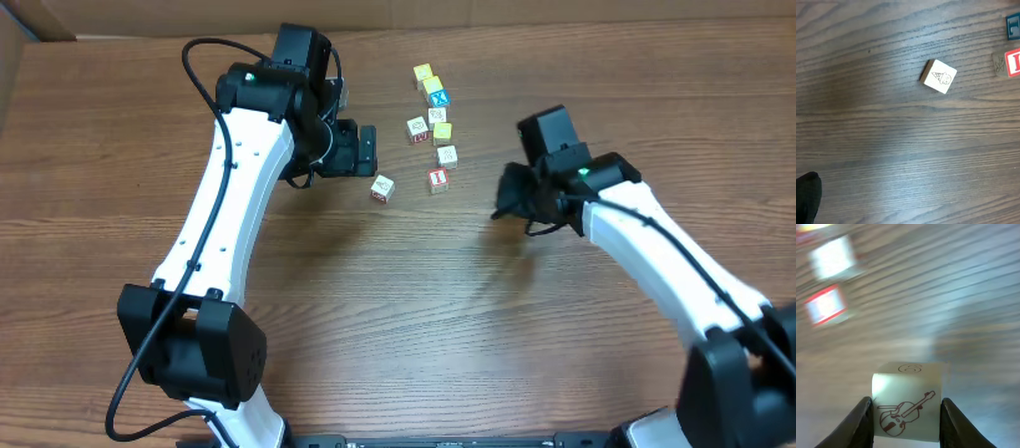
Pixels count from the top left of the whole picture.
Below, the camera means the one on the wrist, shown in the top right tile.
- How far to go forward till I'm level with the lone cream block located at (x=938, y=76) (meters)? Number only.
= 0.153
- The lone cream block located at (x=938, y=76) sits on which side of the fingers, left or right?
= right
